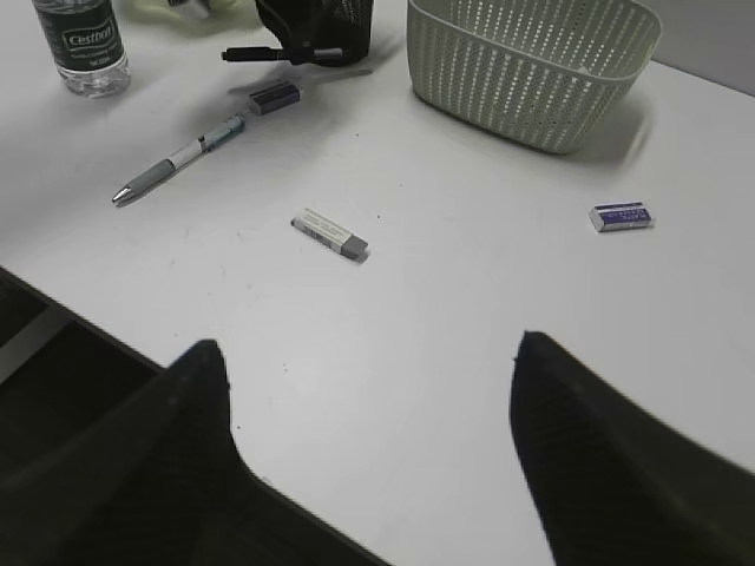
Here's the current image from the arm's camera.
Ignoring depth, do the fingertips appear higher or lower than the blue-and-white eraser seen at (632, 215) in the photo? lower
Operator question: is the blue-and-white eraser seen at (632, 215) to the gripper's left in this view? nope
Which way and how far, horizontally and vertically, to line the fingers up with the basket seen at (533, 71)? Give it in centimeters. right 13.2 and up 2.0
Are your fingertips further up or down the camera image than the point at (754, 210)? down
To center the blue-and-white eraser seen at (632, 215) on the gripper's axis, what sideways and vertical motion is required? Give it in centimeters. right 21.3 and down 8.6
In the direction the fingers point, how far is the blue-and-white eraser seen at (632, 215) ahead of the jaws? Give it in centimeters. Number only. 33.5
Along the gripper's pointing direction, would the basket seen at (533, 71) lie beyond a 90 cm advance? nope
